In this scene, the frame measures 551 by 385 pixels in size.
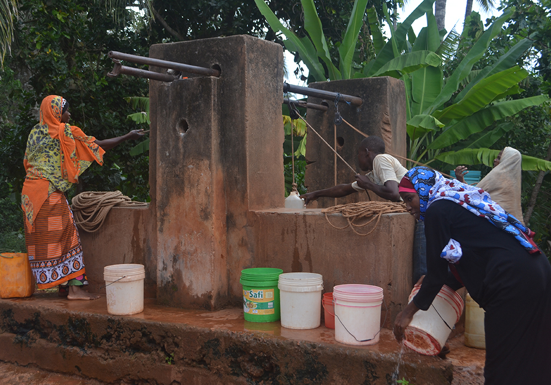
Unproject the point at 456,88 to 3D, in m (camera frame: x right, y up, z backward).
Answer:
(3.29, 1.90, -9.07)

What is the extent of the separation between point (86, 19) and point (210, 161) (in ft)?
19.8

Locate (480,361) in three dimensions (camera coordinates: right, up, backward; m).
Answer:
(1.35, -1.11, -3.28)

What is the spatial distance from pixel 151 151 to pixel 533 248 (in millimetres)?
3500

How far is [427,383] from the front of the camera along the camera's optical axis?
10.2 ft

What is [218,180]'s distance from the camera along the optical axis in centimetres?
446

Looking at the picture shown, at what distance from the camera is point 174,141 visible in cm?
456

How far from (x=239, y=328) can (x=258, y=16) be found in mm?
9080

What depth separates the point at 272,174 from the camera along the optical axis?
475cm

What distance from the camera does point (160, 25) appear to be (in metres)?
11.3

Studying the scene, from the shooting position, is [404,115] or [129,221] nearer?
[129,221]

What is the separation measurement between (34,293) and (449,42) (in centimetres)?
916

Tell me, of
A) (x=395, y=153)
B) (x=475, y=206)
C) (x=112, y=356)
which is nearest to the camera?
(x=475, y=206)

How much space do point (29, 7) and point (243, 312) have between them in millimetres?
5681

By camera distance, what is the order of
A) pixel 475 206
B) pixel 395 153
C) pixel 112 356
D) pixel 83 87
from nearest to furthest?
1. pixel 475 206
2. pixel 112 356
3. pixel 395 153
4. pixel 83 87

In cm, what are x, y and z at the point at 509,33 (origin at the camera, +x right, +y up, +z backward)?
(466, 317, -991)

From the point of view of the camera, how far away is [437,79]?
372 inches

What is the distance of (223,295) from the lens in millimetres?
4527

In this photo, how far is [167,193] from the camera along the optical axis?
4586mm

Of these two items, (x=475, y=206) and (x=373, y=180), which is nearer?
(x=475, y=206)

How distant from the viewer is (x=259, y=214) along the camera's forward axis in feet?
14.5

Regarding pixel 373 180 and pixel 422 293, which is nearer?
pixel 422 293

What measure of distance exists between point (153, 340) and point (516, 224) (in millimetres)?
2906
